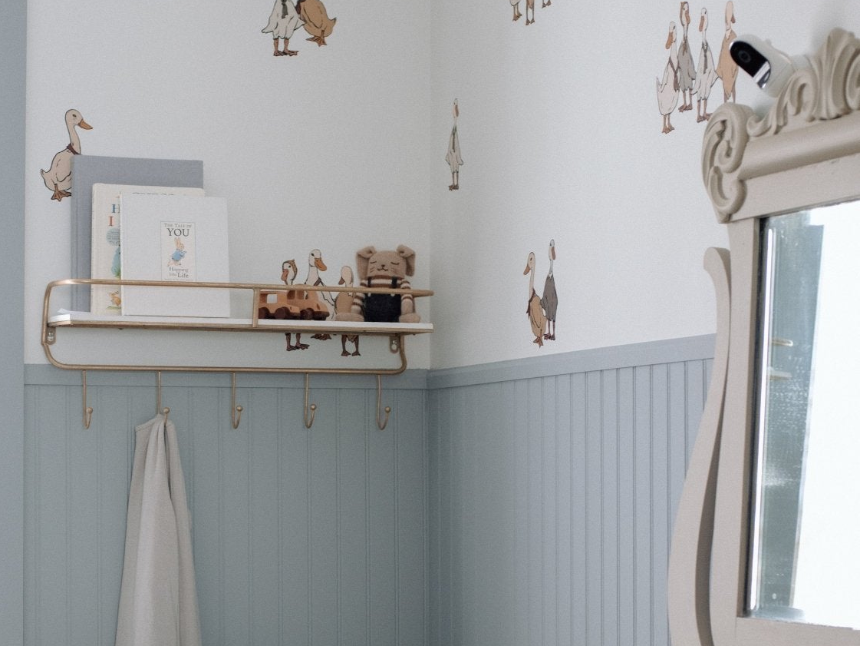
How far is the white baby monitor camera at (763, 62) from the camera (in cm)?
182.9
